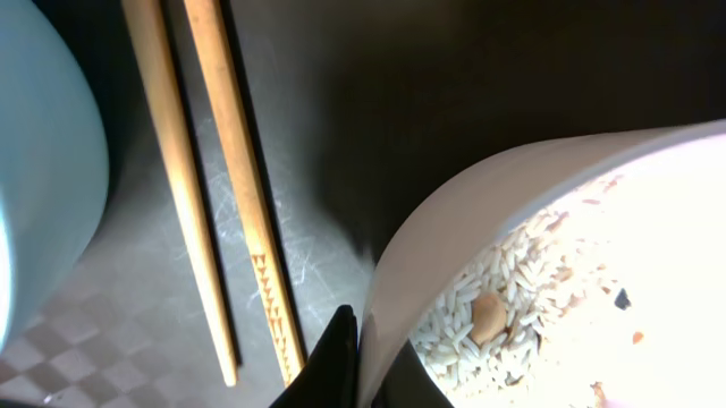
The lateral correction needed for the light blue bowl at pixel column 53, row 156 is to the left.
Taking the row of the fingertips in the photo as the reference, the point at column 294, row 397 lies below it.
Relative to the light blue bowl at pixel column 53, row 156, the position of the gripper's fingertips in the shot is lower.
